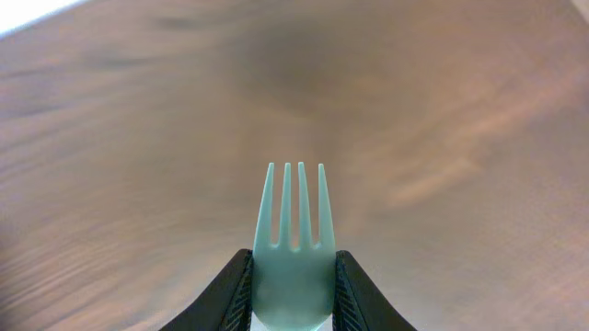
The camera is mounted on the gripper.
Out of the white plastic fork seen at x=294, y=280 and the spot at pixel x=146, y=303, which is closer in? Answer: The white plastic fork seen at x=294, y=280.
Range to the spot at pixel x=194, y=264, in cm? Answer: 28 centimetres.
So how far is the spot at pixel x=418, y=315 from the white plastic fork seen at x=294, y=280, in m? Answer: 0.23 metres.
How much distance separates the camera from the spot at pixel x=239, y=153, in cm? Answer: 29 centimetres.
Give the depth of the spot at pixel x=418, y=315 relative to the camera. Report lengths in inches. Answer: 10 inches.
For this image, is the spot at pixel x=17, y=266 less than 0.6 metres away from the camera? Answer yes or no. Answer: Yes.
